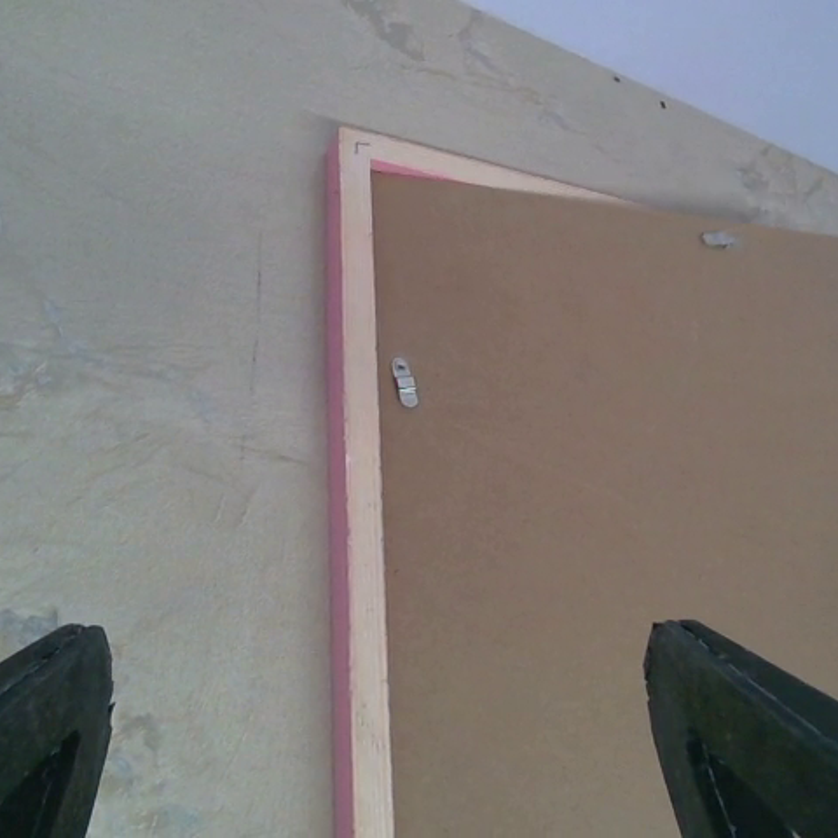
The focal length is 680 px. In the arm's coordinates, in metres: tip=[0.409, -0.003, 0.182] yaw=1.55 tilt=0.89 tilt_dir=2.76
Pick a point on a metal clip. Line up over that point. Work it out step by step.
Metal clip: at (404, 376)
Going straight down, the gripper lands at: (194, 676)
Offset right in the picture ≈ 0.081 m
Offset up in the picture ≈ 0.127 m
Picture right, in the arm's axes = (cos(yaw), sin(yaw)) = (cos(1.55), sin(1.55)) = (0.021, 1.000)
Picture up, in the arm's axes = (-sin(yaw), cos(yaw)) = (-1.000, 0.021)
Move = offset right × picture right + offset up × picture up = 0.081 × (0.021, 1.000) + 0.127 × (-1.000, 0.021) = (-0.125, 0.084) m
Goal = tip + move = (0.409, -0.003) + (-0.125, 0.084) = (0.284, 0.081) m
Length of the move = √((-0.125)² + 0.084²) = 0.151 m
Lined up before moving (within 0.02 m)? 0.151 ≥ 0.02, so no
